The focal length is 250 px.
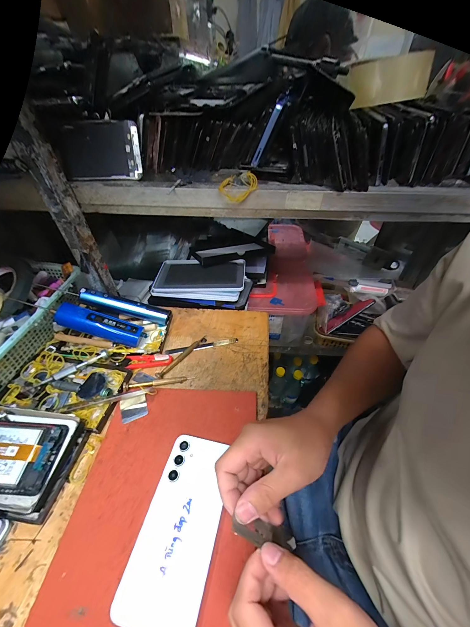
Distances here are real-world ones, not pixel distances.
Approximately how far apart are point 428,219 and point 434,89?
0.193 meters

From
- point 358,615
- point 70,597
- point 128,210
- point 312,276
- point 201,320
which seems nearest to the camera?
point 358,615

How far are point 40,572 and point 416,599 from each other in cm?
37.9

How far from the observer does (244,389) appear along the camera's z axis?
0.373m

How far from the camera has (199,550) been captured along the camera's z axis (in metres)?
0.238

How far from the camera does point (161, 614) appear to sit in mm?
207

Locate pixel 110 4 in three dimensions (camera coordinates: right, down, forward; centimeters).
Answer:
(-28.4, -70.7, 59.8)

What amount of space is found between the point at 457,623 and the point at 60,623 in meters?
0.360

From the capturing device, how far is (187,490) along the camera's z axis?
0.890 ft

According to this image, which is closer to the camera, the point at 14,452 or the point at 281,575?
the point at 281,575

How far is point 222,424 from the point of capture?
32.7cm

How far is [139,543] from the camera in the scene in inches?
9.64

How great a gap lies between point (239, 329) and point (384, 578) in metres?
0.369

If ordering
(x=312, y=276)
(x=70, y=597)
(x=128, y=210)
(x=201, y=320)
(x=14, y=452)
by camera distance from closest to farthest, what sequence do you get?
(x=70, y=597) → (x=14, y=452) → (x=128, y=210) → (x=201, y=320) → (x=312, y=276)

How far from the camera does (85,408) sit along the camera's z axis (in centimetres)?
34.2

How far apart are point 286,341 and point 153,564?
473mm

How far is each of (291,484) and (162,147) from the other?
1.458 feet

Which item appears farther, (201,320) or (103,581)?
(201,320)

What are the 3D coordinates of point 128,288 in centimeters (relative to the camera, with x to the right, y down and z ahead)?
(-26.9, -6.2, 63.6)

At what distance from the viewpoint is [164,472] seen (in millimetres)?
289

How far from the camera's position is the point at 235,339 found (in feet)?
1.437

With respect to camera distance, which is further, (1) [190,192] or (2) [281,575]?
(1) [190,192]

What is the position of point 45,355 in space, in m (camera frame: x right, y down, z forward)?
(-0.308, 0.069, 0.406)
